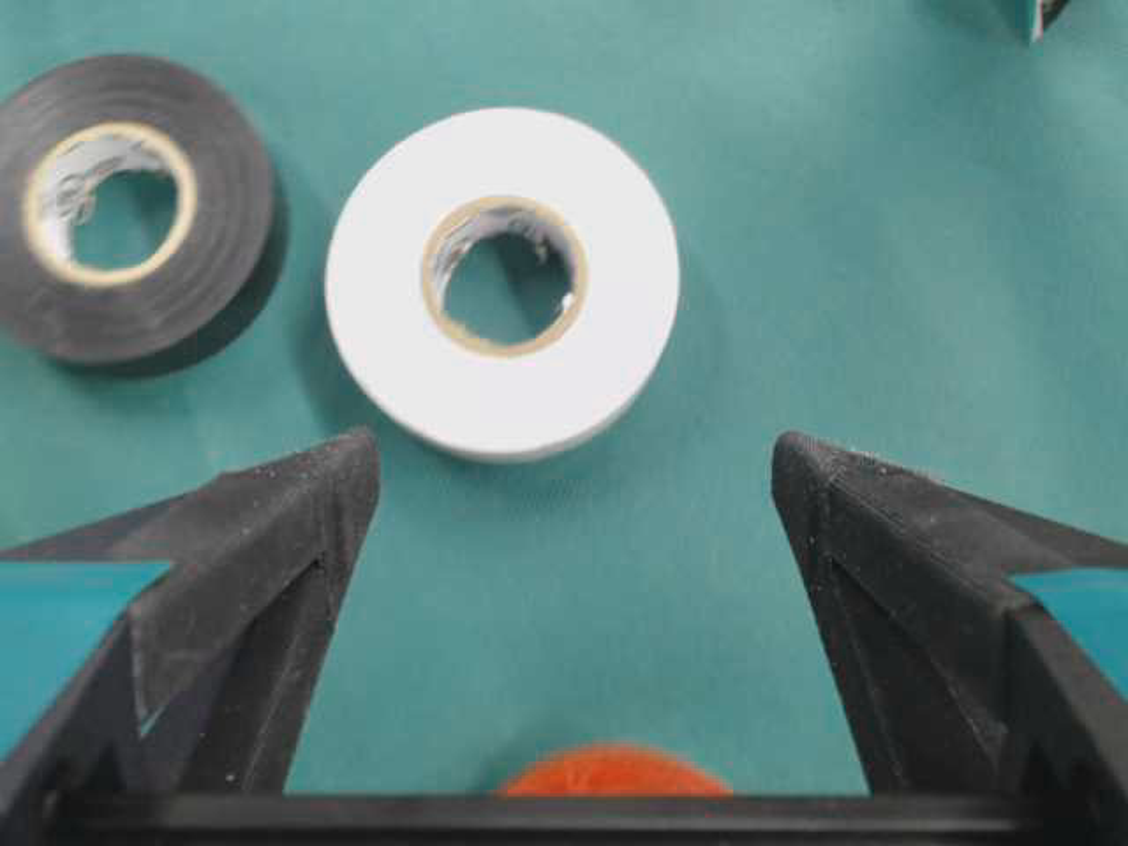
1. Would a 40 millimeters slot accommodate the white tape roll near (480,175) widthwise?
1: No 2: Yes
1
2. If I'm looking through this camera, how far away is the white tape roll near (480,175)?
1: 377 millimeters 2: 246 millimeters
2
